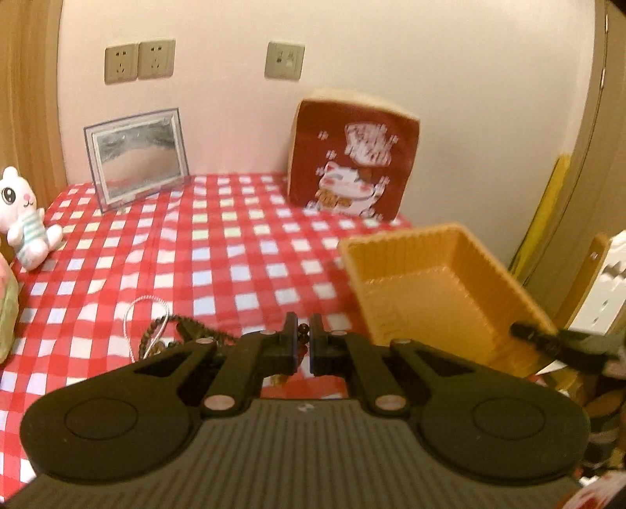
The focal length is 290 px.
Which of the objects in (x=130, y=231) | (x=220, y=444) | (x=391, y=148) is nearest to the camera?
(x=220, y=444)

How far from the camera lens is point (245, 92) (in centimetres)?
60.2

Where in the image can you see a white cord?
(146, 317)

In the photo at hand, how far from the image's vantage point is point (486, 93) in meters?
0.746

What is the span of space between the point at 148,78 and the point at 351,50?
1.608 feet

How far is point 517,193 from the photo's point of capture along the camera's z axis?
3.470ft

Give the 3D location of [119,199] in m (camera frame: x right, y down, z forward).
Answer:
(-0.374, -0.097, 0.496)

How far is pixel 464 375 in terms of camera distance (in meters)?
0.064

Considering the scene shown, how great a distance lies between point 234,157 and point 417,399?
703 millimetres

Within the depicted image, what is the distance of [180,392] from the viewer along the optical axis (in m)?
0.063

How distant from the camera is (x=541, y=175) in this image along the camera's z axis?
1.038 meters

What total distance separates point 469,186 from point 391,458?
3.708 ft

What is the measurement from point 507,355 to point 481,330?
0.180 ft

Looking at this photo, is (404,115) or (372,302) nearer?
(372,302)

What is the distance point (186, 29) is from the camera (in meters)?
0.473

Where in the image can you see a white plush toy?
(23, 219)

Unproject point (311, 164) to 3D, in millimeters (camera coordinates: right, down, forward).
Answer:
(12, -163, 553)

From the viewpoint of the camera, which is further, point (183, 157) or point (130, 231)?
point (183, 157)

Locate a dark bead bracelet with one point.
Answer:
(301, 330)

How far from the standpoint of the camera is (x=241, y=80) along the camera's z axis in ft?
1.914

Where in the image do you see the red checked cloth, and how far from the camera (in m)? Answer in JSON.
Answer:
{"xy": [219, 250], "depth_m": 0.449}
